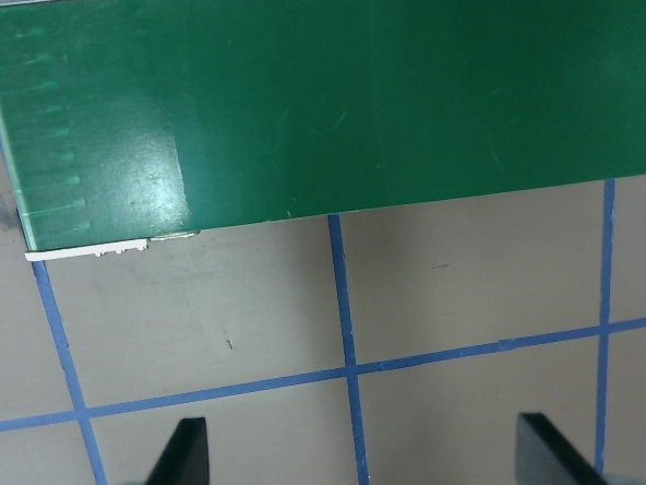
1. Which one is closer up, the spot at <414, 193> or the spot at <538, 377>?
The spot at <414, 193>.
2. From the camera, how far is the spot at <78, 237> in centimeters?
Roughly 33.3 cm.
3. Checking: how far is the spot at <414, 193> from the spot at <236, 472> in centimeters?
Roughly 31.4 cm.
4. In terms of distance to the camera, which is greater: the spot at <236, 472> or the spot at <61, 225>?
The spot at <236, 472>.
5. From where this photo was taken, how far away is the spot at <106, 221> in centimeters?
Roughly 33.3 cm.
